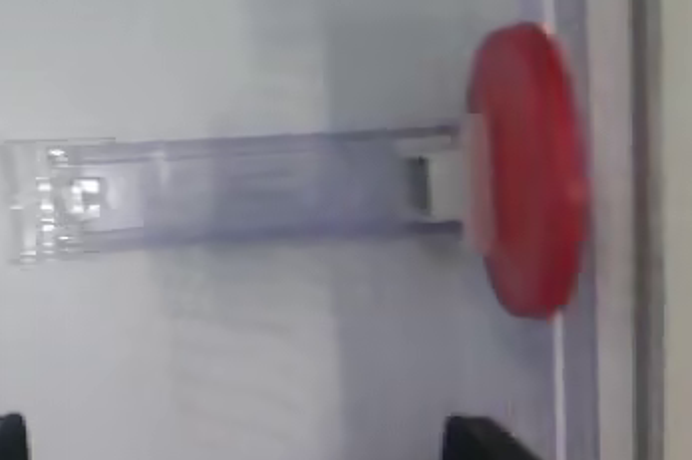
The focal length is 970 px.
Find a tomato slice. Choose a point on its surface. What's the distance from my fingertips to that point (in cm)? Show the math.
Where the fingertips would meet: pixel (237, 454), depth ≈ 12.1 cm
Tomato slice: pixel (527, 194), depth ≈ 25.2 cm
Ahead = object depth − fingertip depth = 25.2 − 12.1 = 13.1 cm
Right of the fingertips ≈ 7.6 cm
Down from the fingertips ≈ -3.7 cm
Distance = √(ahead² + right² + down²) = √(13.1² + 7.6² + (-3.7)²) = 15.6 cm
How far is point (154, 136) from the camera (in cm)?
31.4
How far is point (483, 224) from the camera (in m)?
0.273
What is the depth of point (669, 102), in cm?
31.2
